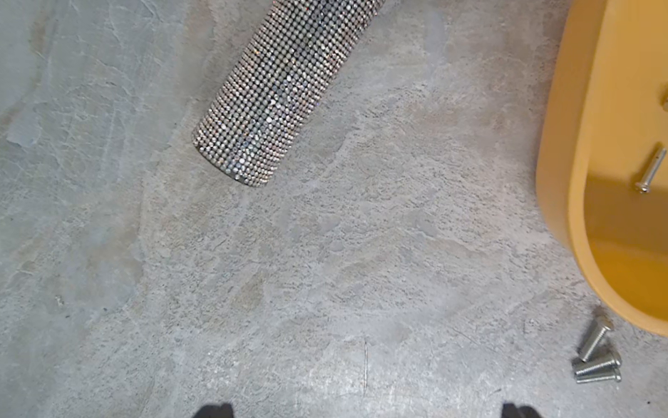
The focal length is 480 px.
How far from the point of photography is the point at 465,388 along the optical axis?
0.25 meters

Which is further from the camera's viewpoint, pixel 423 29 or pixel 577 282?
pixel 577 282

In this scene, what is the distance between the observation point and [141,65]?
0.23 m

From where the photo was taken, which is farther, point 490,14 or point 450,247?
point 450,247

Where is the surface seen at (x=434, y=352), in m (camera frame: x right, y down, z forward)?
(0.052, 0.067, 0.251)

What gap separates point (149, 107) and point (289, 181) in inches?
2.91

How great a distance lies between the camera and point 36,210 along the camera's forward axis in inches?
9.58

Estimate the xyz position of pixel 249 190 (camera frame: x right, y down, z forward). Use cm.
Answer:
(-4.0, -1.0, 23.8)

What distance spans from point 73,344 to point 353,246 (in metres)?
0.14

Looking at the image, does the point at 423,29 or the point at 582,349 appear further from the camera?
the point at 582,349

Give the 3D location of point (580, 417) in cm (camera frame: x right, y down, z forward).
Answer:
(13.1, 10.1, 25.6)

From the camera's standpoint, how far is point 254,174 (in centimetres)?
20.5

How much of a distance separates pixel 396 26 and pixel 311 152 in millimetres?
70

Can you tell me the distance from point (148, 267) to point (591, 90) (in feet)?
0.69

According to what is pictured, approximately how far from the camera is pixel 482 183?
23.3 cm

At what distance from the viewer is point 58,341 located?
256 millimetres

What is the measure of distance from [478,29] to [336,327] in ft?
0.51

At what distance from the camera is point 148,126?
0.23m

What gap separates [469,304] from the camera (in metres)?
0.24

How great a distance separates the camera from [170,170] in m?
0.24
